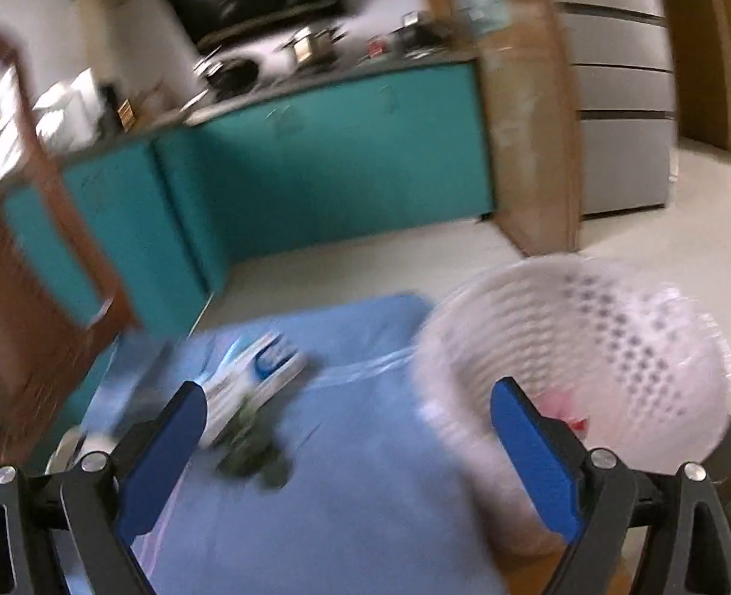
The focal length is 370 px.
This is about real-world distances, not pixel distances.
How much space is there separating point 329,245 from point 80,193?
113.8 centimetres

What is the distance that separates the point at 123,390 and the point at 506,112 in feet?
4.593

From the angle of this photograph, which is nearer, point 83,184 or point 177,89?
point 83,184

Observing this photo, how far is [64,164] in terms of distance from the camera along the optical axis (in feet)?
2.207

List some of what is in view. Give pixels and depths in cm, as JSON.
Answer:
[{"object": "carton", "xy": [255, 373], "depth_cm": 34.8}, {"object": "perforated basket", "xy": [586, 367], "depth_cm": 39.0}]

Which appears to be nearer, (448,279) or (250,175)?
(448,279)

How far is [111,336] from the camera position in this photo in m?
0.413

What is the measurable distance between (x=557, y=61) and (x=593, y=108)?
0.764m

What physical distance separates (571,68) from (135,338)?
1.094m

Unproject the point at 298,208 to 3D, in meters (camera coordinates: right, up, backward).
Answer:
(-0.299, 0.398, -1.608)

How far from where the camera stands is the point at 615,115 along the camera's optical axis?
122.9cm

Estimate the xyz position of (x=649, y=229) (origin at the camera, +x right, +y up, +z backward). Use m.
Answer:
(1.315, 0.294, -1.320)

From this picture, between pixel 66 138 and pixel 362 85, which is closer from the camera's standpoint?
pixel 66 138

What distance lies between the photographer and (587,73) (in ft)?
3.754

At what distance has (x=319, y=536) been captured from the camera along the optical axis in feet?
0.711

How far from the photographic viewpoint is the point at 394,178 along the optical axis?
155.9 centimetres

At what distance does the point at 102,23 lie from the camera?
3.983 feet

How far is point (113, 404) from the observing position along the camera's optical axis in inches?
15.15
